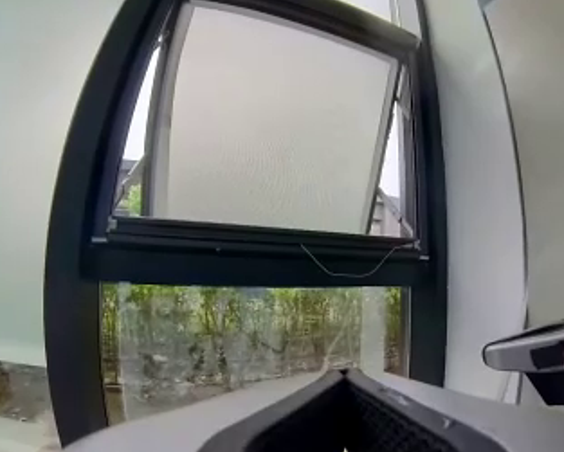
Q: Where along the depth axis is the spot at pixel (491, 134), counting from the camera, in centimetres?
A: 57 cm.
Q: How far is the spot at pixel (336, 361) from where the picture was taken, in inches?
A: 30 in.
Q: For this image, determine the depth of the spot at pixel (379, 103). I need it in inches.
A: 36 in.
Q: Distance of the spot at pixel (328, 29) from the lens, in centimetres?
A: 82 cm.
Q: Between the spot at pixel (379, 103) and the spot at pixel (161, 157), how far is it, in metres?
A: 0.76 m.
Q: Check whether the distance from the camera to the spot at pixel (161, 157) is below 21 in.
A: No.
